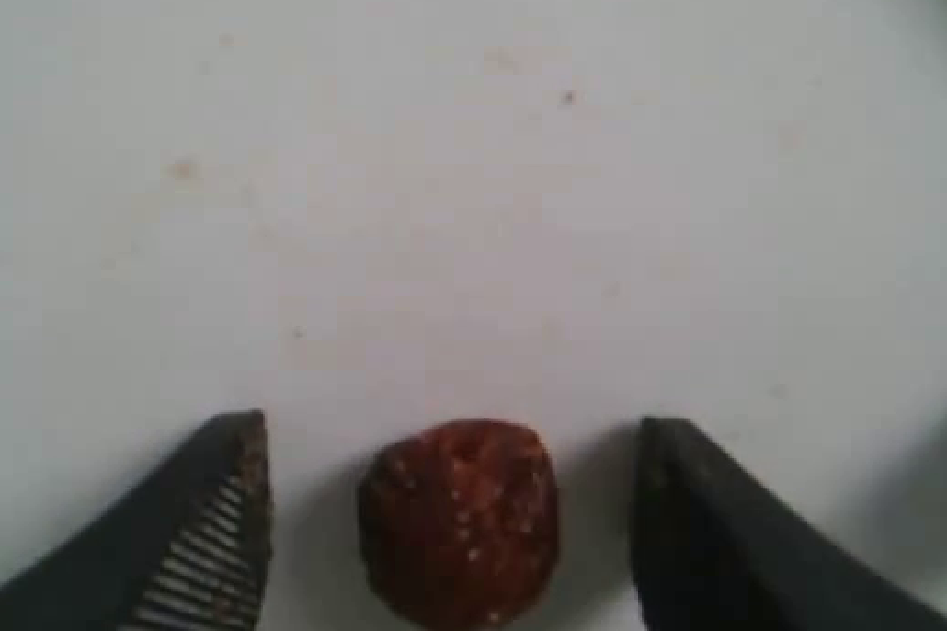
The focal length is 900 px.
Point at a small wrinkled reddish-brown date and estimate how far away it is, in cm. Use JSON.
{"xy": [456, 503], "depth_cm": 10.7}
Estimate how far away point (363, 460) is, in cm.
12.4
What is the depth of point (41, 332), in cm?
11.9
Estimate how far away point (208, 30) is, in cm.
10.9
